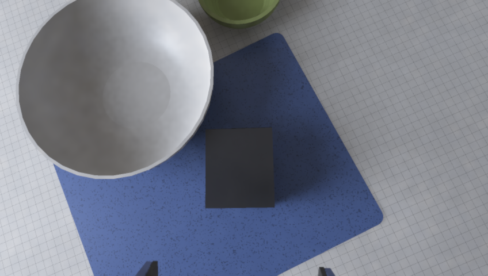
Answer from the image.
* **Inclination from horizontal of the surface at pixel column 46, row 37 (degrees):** 80°
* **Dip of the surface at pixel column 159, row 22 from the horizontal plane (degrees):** 52°
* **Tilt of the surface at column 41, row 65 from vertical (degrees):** 24°
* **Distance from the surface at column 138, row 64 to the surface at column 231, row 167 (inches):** 7 inches
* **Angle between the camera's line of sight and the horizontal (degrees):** 80°
